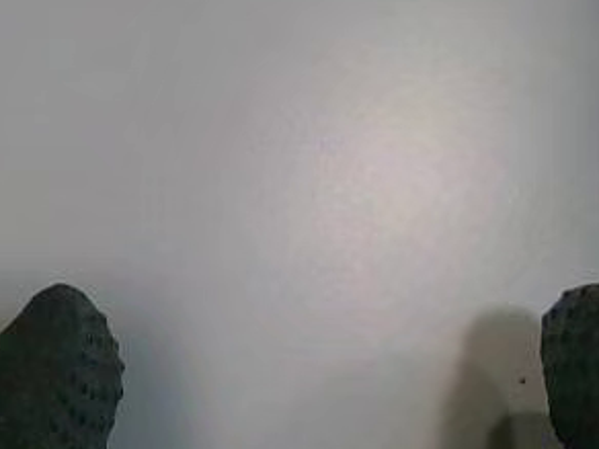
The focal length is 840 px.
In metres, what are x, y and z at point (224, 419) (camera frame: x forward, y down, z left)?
(0.104, 0.025, 0.009)

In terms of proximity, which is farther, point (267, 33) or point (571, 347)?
point (267, 33)

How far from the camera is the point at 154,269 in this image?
113 millimetres

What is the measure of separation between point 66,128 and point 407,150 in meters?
0.051

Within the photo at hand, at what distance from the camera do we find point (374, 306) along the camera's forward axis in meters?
0.115

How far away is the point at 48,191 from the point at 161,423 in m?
0.037

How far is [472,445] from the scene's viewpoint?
10.7 cm

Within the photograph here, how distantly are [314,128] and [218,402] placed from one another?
4.5 cm

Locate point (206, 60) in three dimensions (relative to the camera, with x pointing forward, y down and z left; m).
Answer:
(0.131, -0.026, 0.015)

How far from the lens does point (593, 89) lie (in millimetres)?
141

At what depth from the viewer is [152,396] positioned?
104 millimetres

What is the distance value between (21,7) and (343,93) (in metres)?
0.053

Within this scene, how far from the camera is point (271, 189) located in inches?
4.78

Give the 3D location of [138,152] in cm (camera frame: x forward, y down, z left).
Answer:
(12.1, -1.0, 2.3)

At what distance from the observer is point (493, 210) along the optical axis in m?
0.126

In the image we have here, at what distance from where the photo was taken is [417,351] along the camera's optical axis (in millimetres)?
113

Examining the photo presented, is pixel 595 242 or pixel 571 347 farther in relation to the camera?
pixel 595 242

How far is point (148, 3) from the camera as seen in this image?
13.5 centimetres

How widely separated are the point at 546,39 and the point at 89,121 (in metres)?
0.078

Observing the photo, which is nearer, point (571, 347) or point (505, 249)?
point (571, 347)

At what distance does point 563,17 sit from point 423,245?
0.180ft
